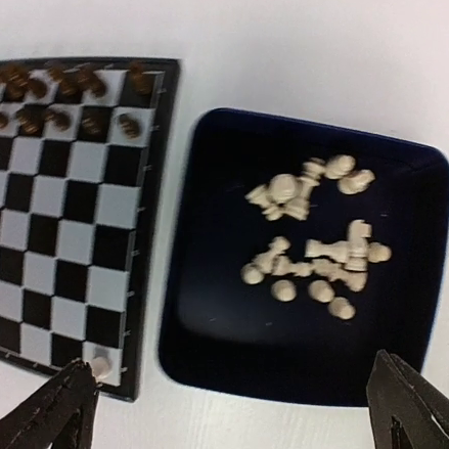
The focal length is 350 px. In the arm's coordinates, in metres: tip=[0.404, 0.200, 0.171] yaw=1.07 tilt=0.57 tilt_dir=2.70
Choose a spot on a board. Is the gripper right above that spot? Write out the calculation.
Board: pixel (35, 228)
Going straight down, the gripper lands at: (240, 295)
Gap right in the image: about -0.170 m
Gap up in the image: about 0.052 m
Image right, in the arm's axes = (cos(yaw), sin(yaw)) = (cos(1.07), sin(1.07)) = (0.480, 0.877)
Image up, in the arm's axes = (-sin(yaw), cos(yaw)) = (-0.877, 0.480)
Move = gap right * image right + gap up * image up = -0.170 * (0.480, 0.877) + 0.052 * (-0.877, 0.480) = (-0.127, -0.124) m
Goal = tip + move = (0.404, 0.200) + (-0.127, -0.124) = (0.277, 0.076) m
Distance to move = sqrt((-0.127)^2 + (-0.124)^2) = 0.177 m
Lined up (within 0.02 m)? 0.177 >= 0.02, so no
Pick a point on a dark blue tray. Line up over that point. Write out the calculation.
Dark blue tray: pixel (233, 341)
Going straight down, the gripper lands at: (240, 295)
Gap right in the image: about -0.007 m
Gap up in the image: about -0.038 m
Image right, in the arm's axes = (cos(yaw), sin(yaw)) = (cos(1.07), sin(1.07)) = (0.480, 0.877)
Image up, in the arm's axes = (-sin(yaw), cos(yaw)) = (-0.877, 0.480)
Move = gap right * image right + gap up * image up = -0.007 * (0.480, 0.877) + (-0.038) * (-0.877, 0.480) = (0.030, -0.024) m
Goal = tip + move = (0.404, 0.200) + (0.030, -0.024) = (0.434, 0.176) m
Distance to move = sqrt(0.030^2 + (-0.024)^2) = 0.038 m
Lined up before the move (within 0.02 m)? 0.038 >= 0.02, so no
